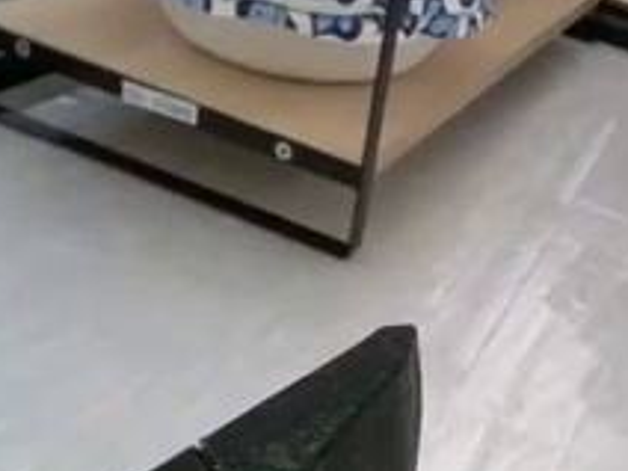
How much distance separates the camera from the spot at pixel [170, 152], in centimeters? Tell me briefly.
The distance from the camera to the spot at pixel [170, 152] is 47.8 cm.

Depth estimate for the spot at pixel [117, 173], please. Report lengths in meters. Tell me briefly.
The spot at pixel [117, 173] is at a depth of 0.460 m.

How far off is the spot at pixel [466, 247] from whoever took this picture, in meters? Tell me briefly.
The spot at pixel [466, 247] has a depth from the camera of 0.441 m.

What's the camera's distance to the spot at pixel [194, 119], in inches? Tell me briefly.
The range from the camera to the spot at pixel [194, 119] is 16.9 in.

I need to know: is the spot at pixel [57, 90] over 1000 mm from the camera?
no

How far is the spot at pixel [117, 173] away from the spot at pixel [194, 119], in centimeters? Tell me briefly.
From the spot at pixel [117, 173] to the spot at pixel [194, 119] it is 5.1 cm.

